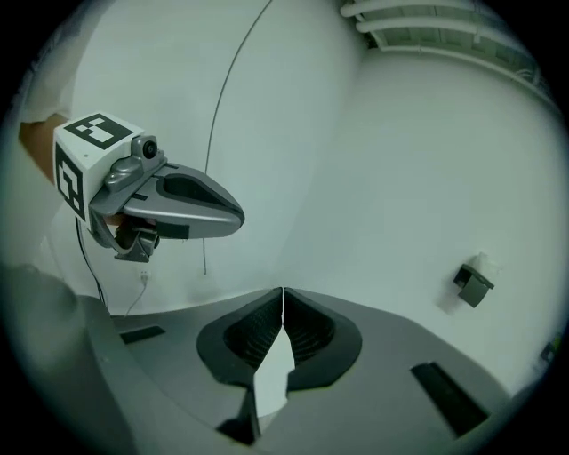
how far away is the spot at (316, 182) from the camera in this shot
37.4 in.

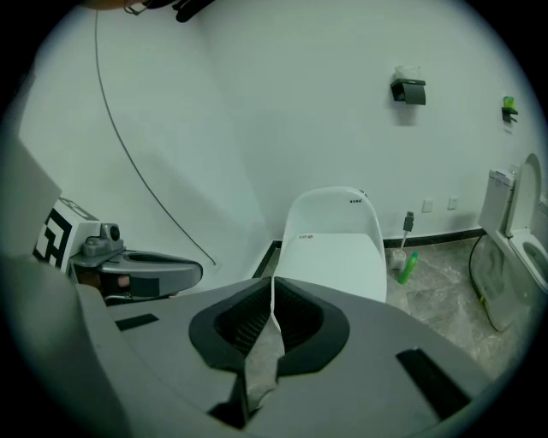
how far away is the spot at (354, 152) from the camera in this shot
25.1 in.

